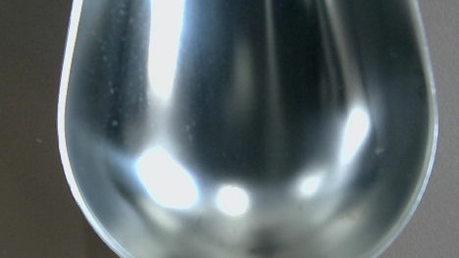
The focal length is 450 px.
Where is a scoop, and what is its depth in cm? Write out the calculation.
Location: (248, 113)
Opposite edges: (74, 194), (421, 194)
Apparent span = 421 - 74 = 347 px
Real span: about 10.9 cm
Distance = focal length * real span / apparent span = 450 * 10.9 / 347 = 14.1 cm
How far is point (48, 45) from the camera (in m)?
0.164
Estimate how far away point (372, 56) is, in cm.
14.4
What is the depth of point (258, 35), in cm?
14.4
